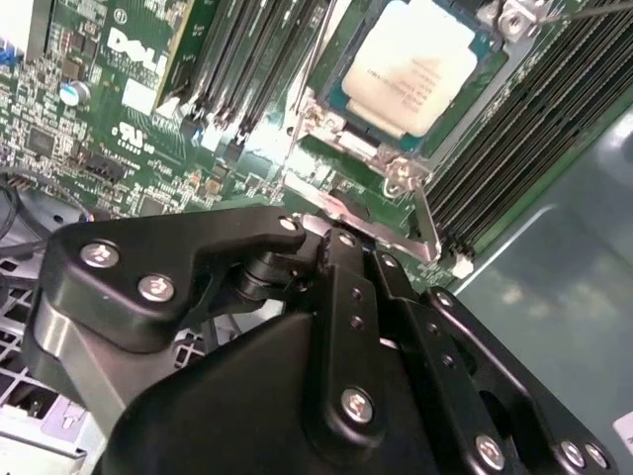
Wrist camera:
the spot at pixel [300, 257] distance to camera: 11.8 cm
the spot at pixel [222, 248] distance to camera: 9.5 cm
the spot at pixel [55, 454] distance to camera: 19.1 cm
the spot at pixel [595, 408] distance to camera: 26.8 cm
